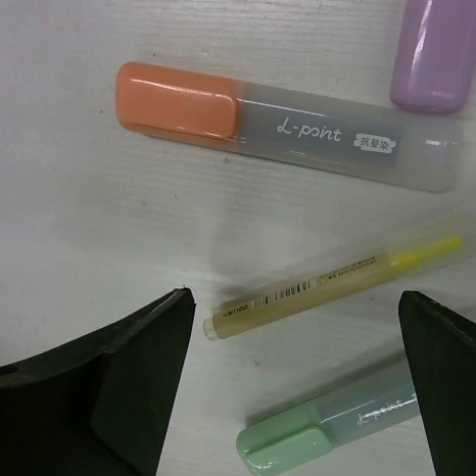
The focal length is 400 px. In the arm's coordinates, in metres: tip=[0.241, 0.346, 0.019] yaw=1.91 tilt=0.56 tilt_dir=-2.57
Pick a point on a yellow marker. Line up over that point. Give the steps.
Yellow marker: pixel (313, 291)
Where the gripper would land: (299, 288)
Error right in the picture ≈ 0.006 m
Error up in the picture ≈ -0.001 m
Picture right, in the arm's axes = (cos(yaw), sin(yaw)) = (cos(1.91), sin(1.91)) = (-0.333, 0.943)
Picture up, in the arm's axes = (-sin(yaw), cos(yaw)) = (-0.943, -0.333)
Move = error right · picture right + error up · picture up = 0.006 · (-0.333, 0.943) + (-0.001) · (-0.943, -0.333) = (-0.001, 0.006) m
Target = tip + move = (0.241, 0.346) + (-0.001, 0.006) = (0.240, 0.352) m
Length of the move = √((-0.001)² + 0.006²) = 0.006 m
Already lined up (within 0.02 m)? 0.006 < 0.02, so yes
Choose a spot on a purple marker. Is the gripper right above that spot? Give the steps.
Purple marker: pixel (442, 31)
Where the gripper would land: (299, 288)
Error right in the picture ≈ 0.045 m
Error up in the picture ≈ 0.088 m
Picture right, in the arm's axes = (cos(yaw), sin(yaw)) = (cos(1.91), sin(1.91)) = (-0.333, 0.943)
Picture up, in the arm's axes = (-sin(yaw), cos(yaw)) = (-0.943, -0.333)
Move = error right · picture right + error up · picture up = 0.045 · (-0.333, 0.943) + 0.088 · (-0.943, -0.333) = (-0.098, 0.013) m
Target = tip + move = (0.241, 0.346) + (-0.098, 0.013) = (0.143, 0.359) m
Length of the move = √((-0.098)² + 0.013²) = 0.099 m
Lined up (within 0.02 m)? 0.099 ≥ 0.02, so no
